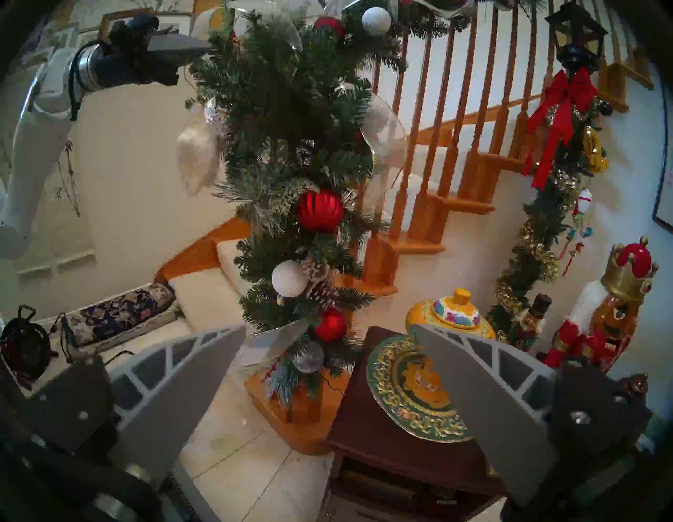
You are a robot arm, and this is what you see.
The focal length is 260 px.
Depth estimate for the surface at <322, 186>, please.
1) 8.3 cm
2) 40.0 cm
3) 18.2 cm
2)

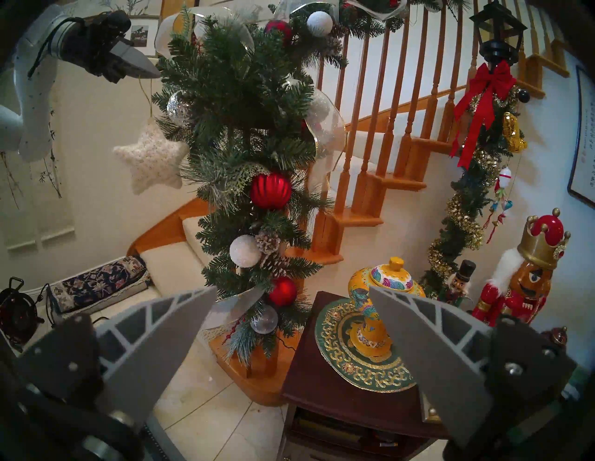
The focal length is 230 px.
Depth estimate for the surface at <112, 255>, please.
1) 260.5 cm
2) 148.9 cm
2)

